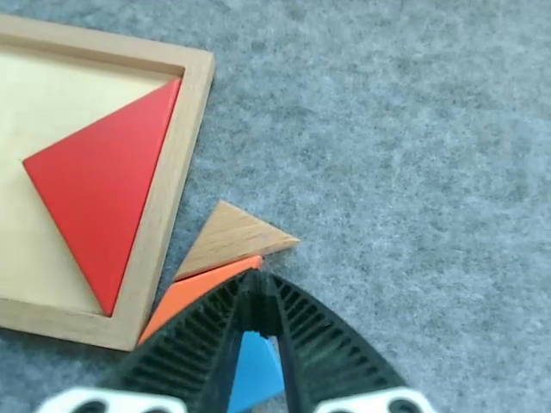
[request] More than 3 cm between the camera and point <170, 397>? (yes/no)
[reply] yes
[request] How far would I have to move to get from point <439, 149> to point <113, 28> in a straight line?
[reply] 15 cm
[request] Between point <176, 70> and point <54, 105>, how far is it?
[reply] 5 cm
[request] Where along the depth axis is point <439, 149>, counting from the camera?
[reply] 17 cm
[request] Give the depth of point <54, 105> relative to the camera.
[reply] 16 cm
